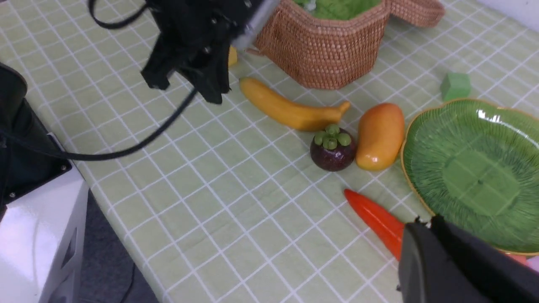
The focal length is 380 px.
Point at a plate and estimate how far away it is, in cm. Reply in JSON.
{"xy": [470, 150], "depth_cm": 59.1}
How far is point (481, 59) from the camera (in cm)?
72.0
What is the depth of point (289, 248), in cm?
49.2
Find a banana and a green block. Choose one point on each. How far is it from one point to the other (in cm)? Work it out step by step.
Banana: at (305, 118), depth ≈ 57.4 cm
Green block: at (455, 87), depth ≈ 62.6 cm
Difference across the image ≈ 25.4 cm
Depth difference = 62.6 − 57.4 = 5.2 cm
Distance = √(difference across the image² + depth difference²) = √(25.4² + 5.2²) = 25.9 cm
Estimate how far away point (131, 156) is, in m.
0.571
